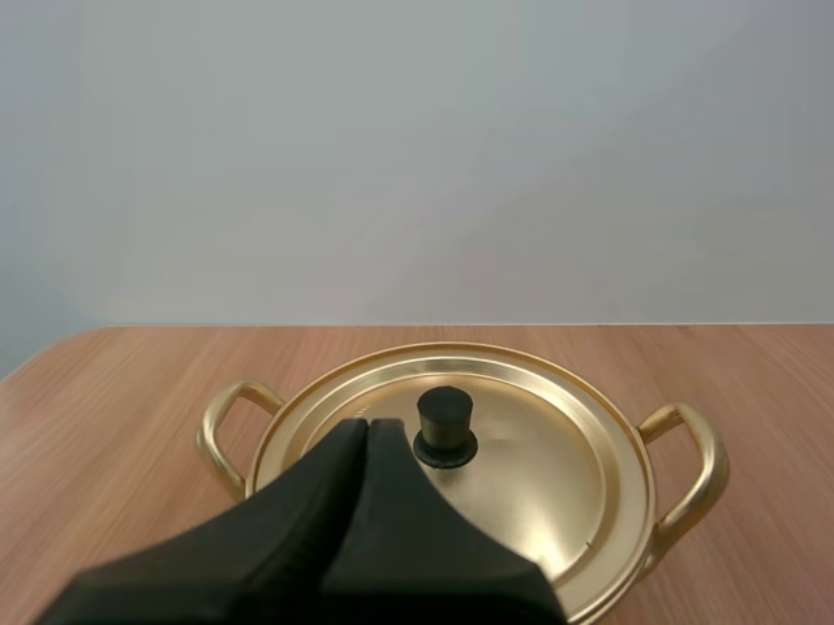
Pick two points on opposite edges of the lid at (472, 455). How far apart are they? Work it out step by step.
Actual span ≈ 16.2 cm
Endpoints: (306, 388), (650, 528)
Span in pixels = √((650 − 306)² + (528 − 388)²) = 371 px
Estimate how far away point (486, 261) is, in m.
0.41
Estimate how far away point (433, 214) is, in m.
0.39
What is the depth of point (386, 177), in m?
0.38
